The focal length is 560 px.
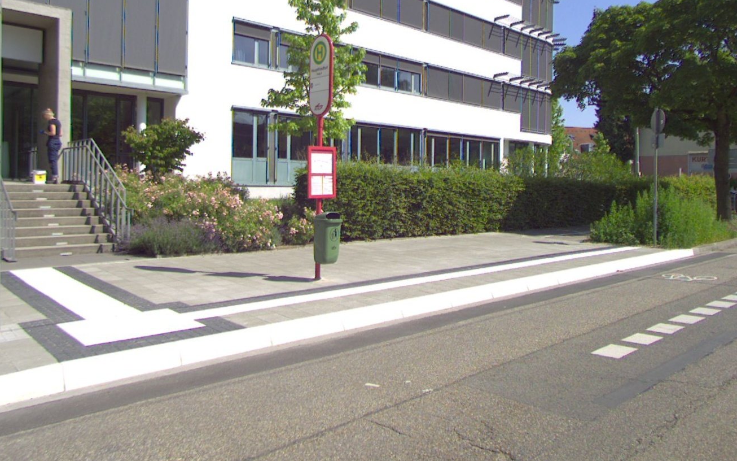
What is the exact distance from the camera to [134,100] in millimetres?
19409

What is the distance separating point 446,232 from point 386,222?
250 centimetres

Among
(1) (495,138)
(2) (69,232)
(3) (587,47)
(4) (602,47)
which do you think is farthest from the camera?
(1) (495,138)

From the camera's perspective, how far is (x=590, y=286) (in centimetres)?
943

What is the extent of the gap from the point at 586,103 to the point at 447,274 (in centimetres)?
2082

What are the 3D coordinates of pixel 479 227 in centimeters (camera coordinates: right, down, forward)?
(332, -11, 1743)

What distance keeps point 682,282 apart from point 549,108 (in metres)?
32.9

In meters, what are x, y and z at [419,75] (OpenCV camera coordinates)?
(2.46, -7.18, 26.94)

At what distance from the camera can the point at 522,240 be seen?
49.6 feet

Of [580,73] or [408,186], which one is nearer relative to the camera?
[408,186]

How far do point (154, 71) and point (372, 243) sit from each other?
9.47 metres

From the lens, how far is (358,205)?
44.1 ft

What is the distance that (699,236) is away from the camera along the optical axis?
15.1 m

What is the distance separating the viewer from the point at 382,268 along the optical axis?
9617mm

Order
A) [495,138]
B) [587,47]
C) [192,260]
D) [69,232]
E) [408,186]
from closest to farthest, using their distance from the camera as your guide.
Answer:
1. [192,260]
2. [69,232]
3. [408,186]
4. [587,47]
5. [495,138]

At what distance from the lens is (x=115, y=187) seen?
473 inches

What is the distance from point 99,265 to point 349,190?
238 inches

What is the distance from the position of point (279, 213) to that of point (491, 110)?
21694 millimetres

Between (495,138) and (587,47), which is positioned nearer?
(587,47)

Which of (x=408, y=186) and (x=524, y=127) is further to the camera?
(x=524, y=127)

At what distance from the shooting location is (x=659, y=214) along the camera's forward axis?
14.8 metres

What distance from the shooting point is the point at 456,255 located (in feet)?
37.8

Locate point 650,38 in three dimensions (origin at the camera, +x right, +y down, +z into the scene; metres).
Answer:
(8.87, -5.86, 18.24)
